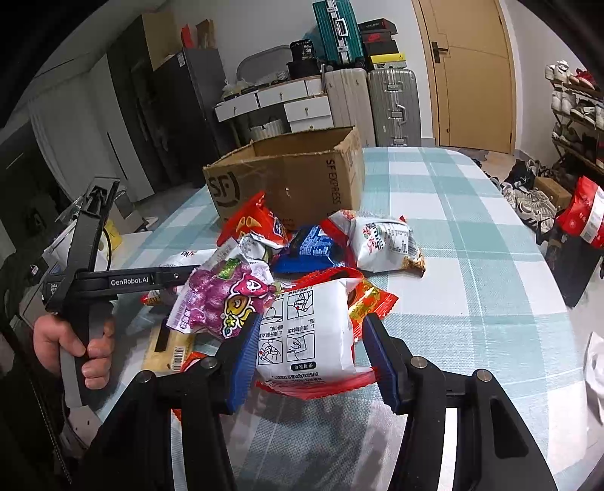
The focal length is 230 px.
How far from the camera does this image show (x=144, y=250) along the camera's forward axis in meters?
0.381

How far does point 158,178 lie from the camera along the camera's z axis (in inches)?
86.03

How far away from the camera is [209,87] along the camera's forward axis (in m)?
1.473

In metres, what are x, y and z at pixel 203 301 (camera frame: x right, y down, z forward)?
(-0.083, 0.031, 0.161)

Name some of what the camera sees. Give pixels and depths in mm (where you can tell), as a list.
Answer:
- purple grape bag [226, 298]: 158 mm
- teal checked tablecloth [472, 272]: 189 mm
- red bag [585, 211]
- blue bag [313, 249]: 218 mm
- open cardboard box [287, 177]: 240 mm

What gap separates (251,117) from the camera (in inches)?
74.70

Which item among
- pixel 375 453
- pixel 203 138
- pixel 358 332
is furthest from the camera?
pixel 203 138

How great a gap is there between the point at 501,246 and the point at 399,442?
22.9 cm

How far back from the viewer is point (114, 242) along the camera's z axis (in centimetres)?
67.3

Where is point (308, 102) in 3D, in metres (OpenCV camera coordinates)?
(-0.031, -1.178, 1.419)

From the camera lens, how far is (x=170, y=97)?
1.423m

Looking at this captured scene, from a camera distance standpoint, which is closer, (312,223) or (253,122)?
(312,223)

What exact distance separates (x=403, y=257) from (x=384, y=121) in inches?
63.35

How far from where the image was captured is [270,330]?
0.324 feet

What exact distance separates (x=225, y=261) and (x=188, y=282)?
0.036 meters

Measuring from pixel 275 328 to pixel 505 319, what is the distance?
0.186 metres

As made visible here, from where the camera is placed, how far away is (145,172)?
2.103 metres

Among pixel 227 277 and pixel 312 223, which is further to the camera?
pixel 312 223
